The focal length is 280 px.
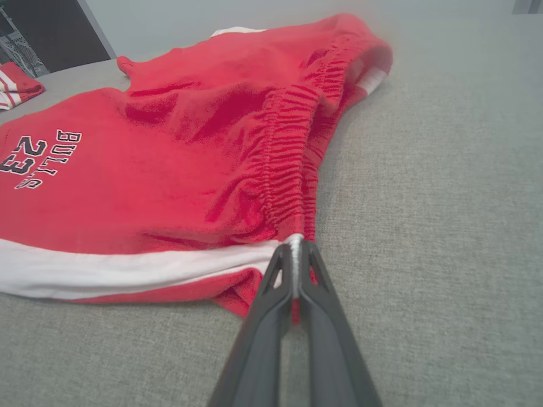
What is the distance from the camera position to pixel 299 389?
98 millimetres

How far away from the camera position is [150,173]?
0.173m

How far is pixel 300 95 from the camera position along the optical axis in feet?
0.437

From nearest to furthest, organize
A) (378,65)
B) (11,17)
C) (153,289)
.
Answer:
1. (153,289)
2. (378,65)
3. (11,17)

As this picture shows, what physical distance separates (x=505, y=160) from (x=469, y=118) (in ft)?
0.127

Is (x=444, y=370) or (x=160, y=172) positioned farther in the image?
(x=160, y=172)

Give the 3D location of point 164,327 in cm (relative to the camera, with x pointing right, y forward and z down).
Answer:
(-4.6, 12.3, 5.3)

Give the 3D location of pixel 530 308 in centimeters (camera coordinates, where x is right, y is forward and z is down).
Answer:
(9.5, 9.4, 3.9)

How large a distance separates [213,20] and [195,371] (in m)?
0.726

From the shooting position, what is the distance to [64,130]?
0.226 m

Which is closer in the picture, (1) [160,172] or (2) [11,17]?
(1) [160,172]

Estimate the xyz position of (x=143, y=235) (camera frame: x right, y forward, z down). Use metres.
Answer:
(-0.063, 0.143, 0.016)

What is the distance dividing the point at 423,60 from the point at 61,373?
0.305m

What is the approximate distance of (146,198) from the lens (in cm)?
16.2

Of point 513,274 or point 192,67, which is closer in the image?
point 513,274

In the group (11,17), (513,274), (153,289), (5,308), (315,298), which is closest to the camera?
(315,298)

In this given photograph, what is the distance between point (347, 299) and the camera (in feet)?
0.370

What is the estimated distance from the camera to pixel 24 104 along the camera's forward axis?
367 millimetres

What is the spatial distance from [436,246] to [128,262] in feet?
0.464

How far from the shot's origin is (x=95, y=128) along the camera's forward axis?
0.715ft

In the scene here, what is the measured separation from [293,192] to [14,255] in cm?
16.0

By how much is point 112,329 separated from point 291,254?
9.5 cm

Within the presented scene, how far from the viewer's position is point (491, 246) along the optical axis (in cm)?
11.1
